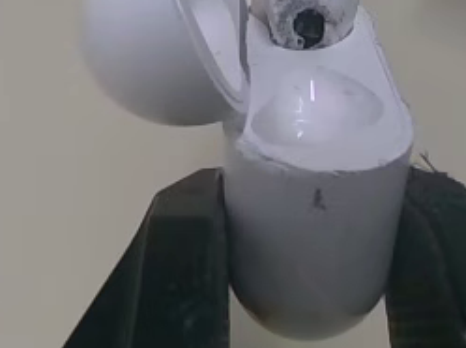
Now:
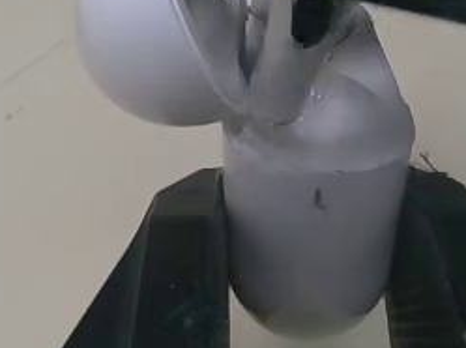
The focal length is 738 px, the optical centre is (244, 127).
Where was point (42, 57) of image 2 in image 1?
out of view
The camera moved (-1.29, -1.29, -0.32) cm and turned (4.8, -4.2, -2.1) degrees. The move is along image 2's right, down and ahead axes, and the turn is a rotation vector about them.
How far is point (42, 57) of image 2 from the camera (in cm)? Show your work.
Match in image 1: out of view, so can't triangulate
Depth ≈ 38.1 cm
